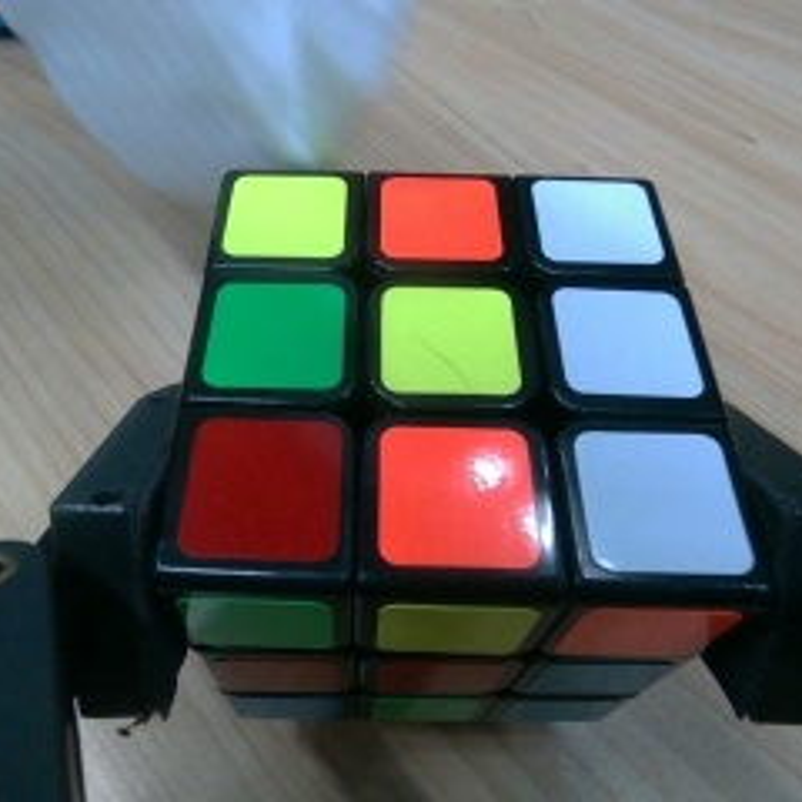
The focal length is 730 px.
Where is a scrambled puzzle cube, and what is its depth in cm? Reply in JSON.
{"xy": [459, 543], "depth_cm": 6.5}
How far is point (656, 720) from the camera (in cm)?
12.5
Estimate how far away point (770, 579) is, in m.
0.065
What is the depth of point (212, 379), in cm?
7.5
